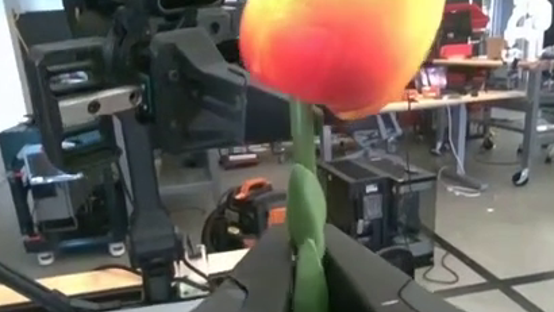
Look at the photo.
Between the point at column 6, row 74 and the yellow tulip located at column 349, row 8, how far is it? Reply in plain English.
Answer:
Around 17.1 feet, point to point.
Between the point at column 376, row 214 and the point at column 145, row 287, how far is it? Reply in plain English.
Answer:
Around 5.9 feet, point to point.
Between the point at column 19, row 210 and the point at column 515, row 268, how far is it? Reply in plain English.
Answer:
Around 9.4 feet, point to point.
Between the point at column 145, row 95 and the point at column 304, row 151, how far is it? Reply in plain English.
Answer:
Around 0.4 feet, point to point.
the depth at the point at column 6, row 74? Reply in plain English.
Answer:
14.4 feet or so.
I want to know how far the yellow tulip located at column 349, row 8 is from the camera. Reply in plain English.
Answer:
Estimated at 0.3 feet.
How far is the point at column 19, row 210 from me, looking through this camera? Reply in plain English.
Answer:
8.5 feet or so.
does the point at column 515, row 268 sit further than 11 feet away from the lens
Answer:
No.
